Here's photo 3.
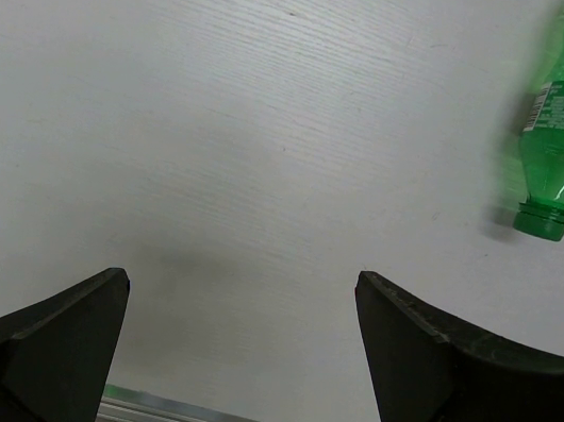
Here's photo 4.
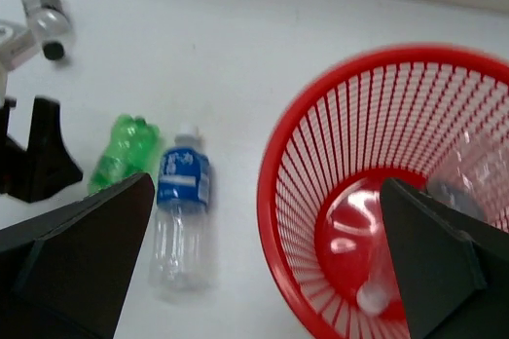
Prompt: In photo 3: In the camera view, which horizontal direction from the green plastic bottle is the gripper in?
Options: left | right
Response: left

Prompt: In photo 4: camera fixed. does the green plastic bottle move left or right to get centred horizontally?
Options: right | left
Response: right

